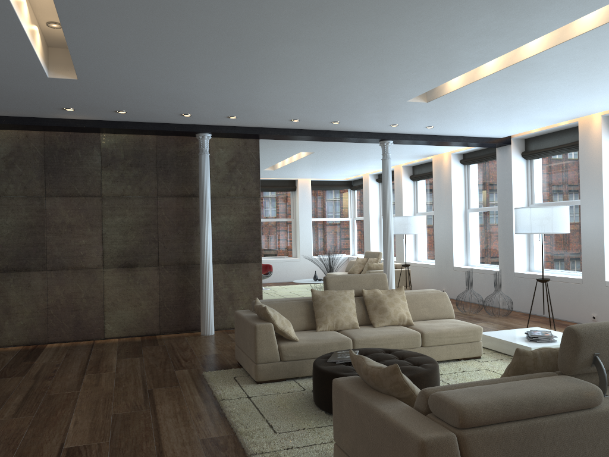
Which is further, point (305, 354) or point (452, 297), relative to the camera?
point (452, 297)

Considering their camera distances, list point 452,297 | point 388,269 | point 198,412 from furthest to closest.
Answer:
point 452,297
point 388,269
point 198,412

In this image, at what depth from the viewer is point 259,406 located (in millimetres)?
4365

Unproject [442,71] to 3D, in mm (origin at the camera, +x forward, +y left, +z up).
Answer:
(5164, -1348, 1540)

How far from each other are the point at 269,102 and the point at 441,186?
19.7 feet

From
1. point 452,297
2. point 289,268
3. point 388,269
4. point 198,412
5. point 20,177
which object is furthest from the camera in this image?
point 289,268

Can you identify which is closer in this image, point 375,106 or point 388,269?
point 375,106

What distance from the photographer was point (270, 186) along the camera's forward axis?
15.5 m

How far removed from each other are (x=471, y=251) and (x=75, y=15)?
29.3 feet

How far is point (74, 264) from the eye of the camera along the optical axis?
23.9ft

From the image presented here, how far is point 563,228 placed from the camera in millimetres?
7002

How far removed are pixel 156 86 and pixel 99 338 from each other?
381cm

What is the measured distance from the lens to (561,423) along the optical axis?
2.40m

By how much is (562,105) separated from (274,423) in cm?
542

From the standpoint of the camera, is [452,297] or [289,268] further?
[289,268]

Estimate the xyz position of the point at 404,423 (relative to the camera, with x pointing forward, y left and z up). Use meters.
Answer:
(2.35, -0.44, -0.87)

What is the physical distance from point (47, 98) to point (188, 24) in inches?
111

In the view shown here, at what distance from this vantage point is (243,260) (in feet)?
26.4

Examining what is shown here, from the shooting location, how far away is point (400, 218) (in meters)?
10.6

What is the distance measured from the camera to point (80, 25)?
3.87m

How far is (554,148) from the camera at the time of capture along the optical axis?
8.46m

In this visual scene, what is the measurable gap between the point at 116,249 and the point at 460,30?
5452 mm

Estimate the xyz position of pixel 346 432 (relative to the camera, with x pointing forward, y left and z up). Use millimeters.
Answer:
(2900, -231, -1120)
